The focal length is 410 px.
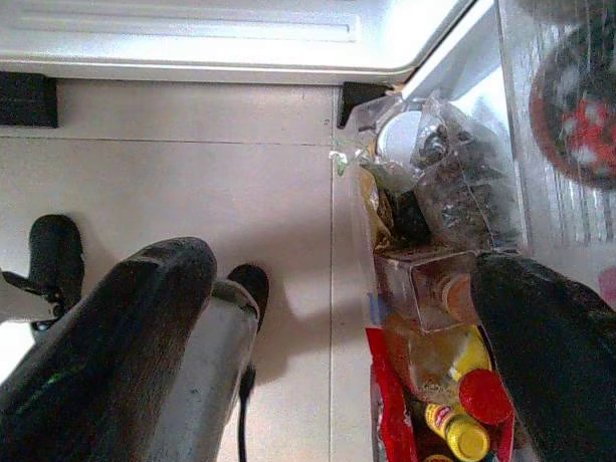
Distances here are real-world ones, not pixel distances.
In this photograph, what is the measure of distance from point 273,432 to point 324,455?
0.299 ft

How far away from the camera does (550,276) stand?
0.263 feet

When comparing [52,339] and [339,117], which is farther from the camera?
[339,117]

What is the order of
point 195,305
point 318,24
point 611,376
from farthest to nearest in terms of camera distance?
point 318,24
point 195,305
point 611,376

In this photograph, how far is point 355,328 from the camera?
64.4 cm

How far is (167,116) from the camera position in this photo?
0.609 m

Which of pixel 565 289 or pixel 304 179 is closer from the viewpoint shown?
pixel 565 289

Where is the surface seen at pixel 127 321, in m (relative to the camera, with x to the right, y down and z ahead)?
(-0.028, 0.014, 0.064)

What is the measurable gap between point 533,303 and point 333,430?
0.655 m

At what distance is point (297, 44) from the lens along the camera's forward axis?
0.583m

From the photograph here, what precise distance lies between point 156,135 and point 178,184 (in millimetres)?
80

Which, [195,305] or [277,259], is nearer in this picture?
[195,305]

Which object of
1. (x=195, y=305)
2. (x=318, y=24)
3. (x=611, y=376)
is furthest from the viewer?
(x=318, y=24)

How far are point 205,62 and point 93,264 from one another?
34.8 cm

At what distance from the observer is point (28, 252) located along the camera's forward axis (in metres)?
0.616

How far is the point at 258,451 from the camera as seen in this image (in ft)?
2.133

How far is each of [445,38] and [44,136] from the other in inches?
22.41

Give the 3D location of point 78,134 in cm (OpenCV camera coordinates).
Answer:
(-34.2, -14.5, 60.5)

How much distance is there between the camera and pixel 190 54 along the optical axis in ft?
1.910

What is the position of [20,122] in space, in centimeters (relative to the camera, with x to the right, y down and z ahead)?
(-42.0, -15.9, 59.2)

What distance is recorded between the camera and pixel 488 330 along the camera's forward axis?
94mm

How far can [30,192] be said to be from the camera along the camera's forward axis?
61.0cm

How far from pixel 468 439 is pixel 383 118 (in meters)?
0.422
